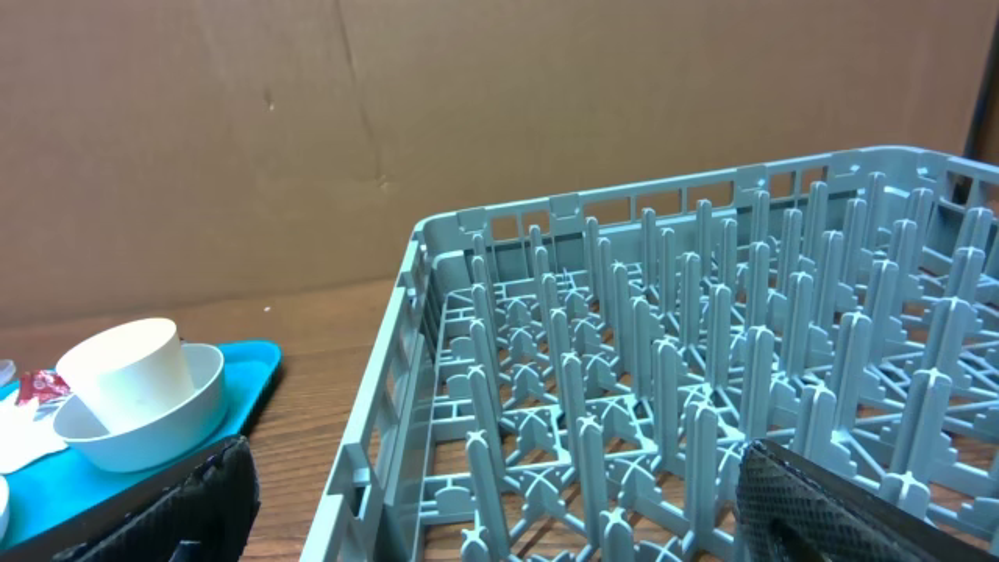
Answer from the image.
If someone wants to set a spoon beside the cup on the same side as the gripper, which side, right or left, in the camera's view should they use? -> right
In a list sorted by increasing x-coordinate, would an object exactly at the image centre come before or after the cup? -> after
